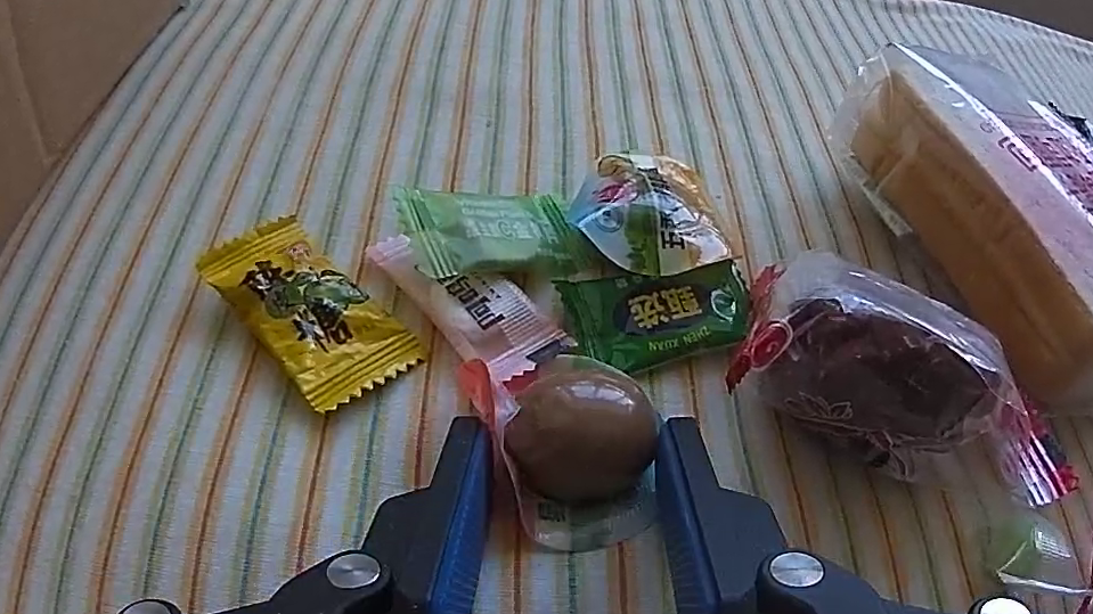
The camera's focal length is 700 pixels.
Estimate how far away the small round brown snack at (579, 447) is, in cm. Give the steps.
True size ≈ 2.4 cm
Endpoints: (574, 502), (587, 368)
Apparent size = √((587 − 574)² + (502 − 368)²) = 135 px
Depth = focal length × true size / apparent size = 700 × 2.4 / 135 = 12.4 cm
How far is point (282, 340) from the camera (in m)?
0.126
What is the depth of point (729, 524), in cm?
8.8
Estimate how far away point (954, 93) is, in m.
0.157
